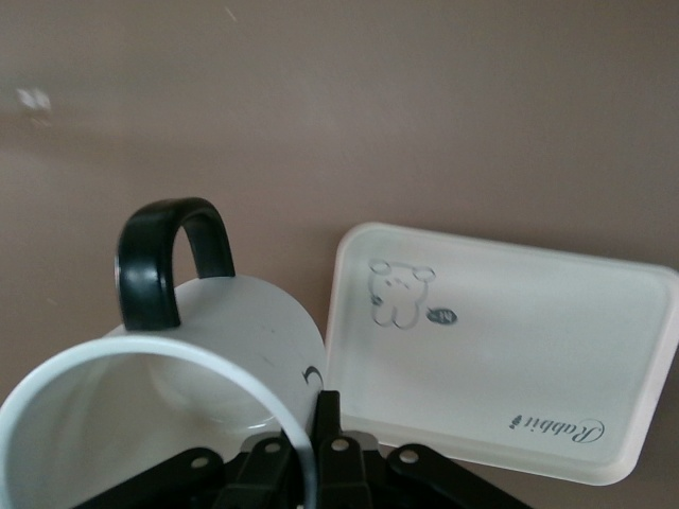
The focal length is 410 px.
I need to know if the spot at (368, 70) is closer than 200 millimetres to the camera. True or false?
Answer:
false
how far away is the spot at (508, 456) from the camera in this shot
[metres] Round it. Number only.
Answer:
0.41
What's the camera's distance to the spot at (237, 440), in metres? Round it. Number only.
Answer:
0.19
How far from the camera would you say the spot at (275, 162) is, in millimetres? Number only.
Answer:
377
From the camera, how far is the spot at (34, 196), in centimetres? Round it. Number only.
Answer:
42
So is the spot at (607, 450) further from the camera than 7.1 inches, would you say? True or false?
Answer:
true
